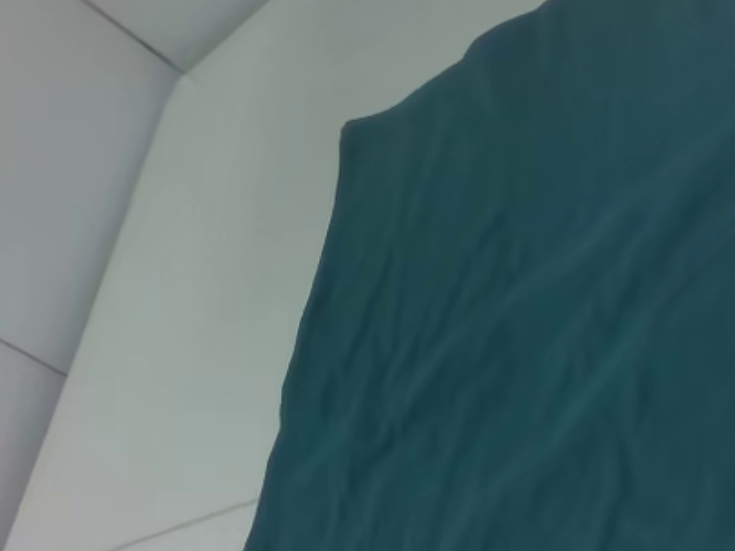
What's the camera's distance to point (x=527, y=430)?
Roughly 19.0 in.
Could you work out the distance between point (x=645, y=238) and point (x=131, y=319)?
~22.3 in
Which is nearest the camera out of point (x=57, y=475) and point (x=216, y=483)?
The nearer one is point (x=216, y=483).
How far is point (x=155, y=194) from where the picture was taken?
The depth is 42.6 in.
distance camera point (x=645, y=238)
Depth: 19.3 in.
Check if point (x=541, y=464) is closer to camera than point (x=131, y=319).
Yes.
